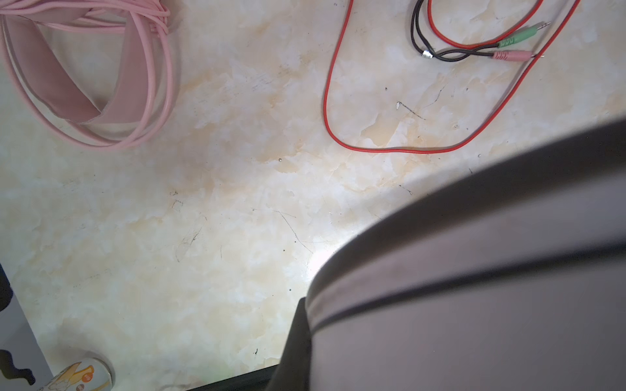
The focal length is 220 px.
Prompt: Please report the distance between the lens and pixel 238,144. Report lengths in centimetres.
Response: 26.0 centimetres

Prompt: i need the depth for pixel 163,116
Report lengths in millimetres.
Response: 253 millimetres

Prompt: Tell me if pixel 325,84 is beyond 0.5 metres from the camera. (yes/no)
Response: no

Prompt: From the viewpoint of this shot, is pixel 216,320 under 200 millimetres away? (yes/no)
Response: no

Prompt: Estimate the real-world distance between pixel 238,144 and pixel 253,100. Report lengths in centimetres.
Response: 5.1 centimetres

